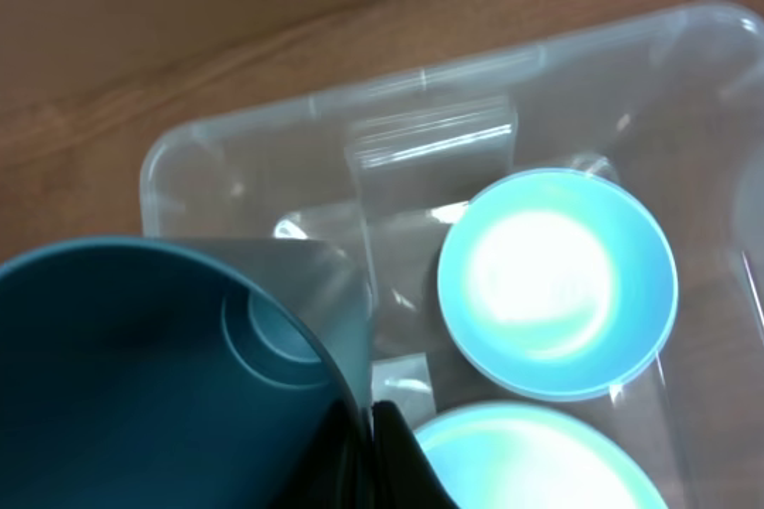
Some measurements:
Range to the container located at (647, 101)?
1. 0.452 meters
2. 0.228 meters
2. 0.228 meters
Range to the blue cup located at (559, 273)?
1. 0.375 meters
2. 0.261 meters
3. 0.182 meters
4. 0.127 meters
2. 0.261 meters
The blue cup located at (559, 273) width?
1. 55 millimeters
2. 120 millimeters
2. 120 millimeters
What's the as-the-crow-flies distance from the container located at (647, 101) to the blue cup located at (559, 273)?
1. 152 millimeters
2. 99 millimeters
2. 99 millimeters
